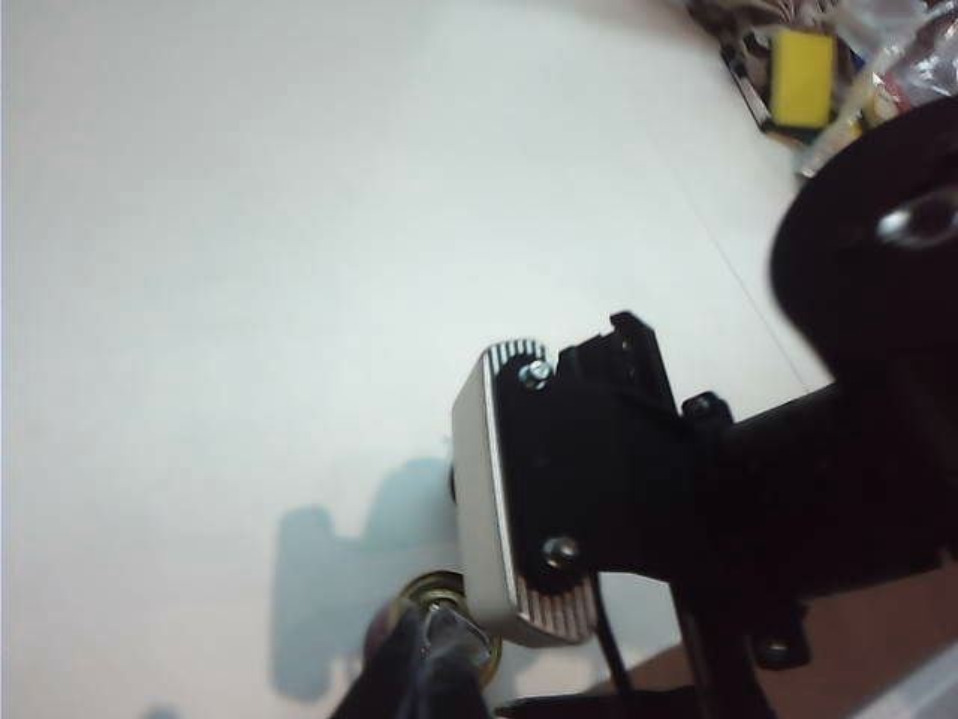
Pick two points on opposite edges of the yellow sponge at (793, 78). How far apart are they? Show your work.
Real span: about 7.5 cm
Edge pixels: (771, 77), (831, 81)
Span in pixels = sqrt((831 - 771)^2 + (81 - 77)^2) = 60 px
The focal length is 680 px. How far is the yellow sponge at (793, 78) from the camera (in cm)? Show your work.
Depth = focal length * real span / span in pixels = 680 * 7.5 / 60 = 85.0 cm
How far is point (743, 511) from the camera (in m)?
0.190
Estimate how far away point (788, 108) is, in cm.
81.8
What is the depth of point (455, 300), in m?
0.449
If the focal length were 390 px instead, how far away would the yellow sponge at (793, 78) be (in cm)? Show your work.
Depth = focal length * real span / span in pixels = 390 * 7.5 / 60 = 48.8 cm
